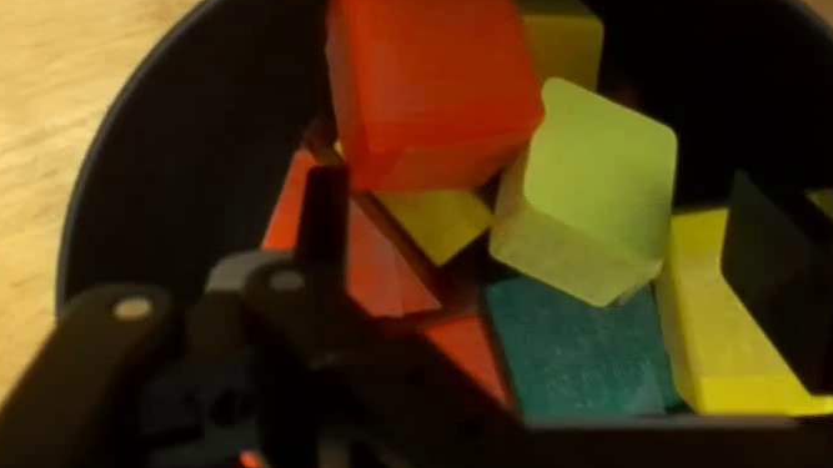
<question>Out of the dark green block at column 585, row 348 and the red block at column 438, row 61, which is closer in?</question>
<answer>red block</answer>
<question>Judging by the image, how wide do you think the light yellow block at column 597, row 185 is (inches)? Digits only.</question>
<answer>1.3</answer>
